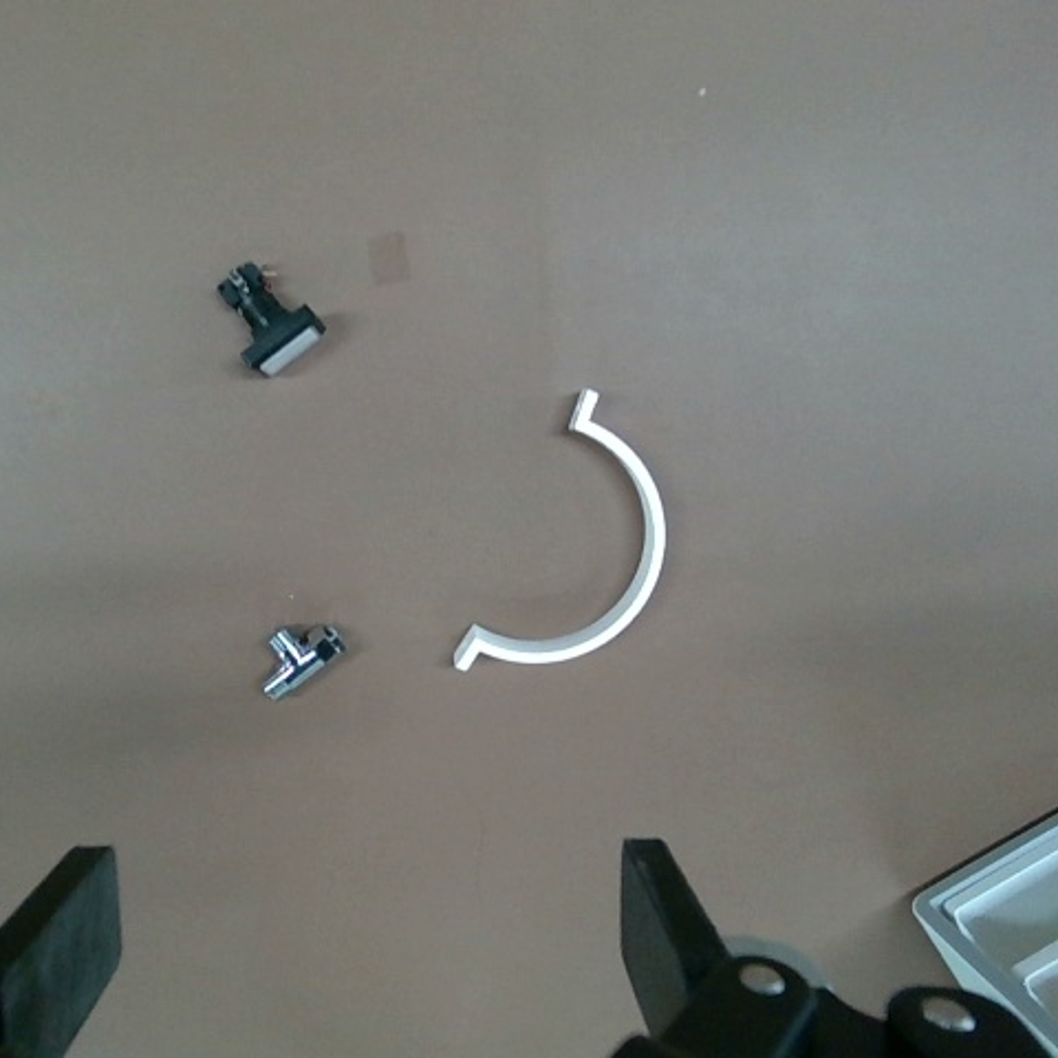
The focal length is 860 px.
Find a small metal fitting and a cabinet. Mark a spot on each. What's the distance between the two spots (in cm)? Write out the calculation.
Small metal fitting: pixel (300, 660), depth ≈ 54.7 cm
Cabinet: pixel (1039, 937), depth ≈ 55.3 cm
Offset in the image plane ≈ 51.4 cm
Depth offset = 55.3 - 54.7 = 0.6 cm
Distance = √(offset in the image plane² + depth offset²) = √(51.4² + 0.6²) = 51.4 cm
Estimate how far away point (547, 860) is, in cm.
58.5
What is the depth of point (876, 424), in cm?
54.2
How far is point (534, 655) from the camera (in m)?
0.55
